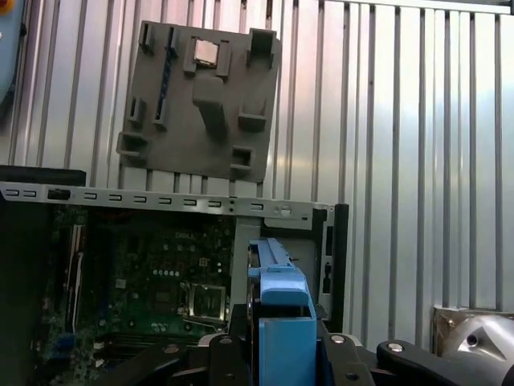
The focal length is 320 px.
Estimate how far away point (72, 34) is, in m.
0.471
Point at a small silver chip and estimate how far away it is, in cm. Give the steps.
Location: (206, 50)
Opposite edges: (194, 51), (217, 54)
Size in pixels = √((217 - 194)² + (54 - 51)²) = 23 px
Actual size ≈ 3.3 cm
Distance = focal length · actual size / size in pixels = 320 · 3.3 / 23 = 45.9 cm
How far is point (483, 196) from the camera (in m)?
0.474
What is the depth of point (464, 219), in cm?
47.0
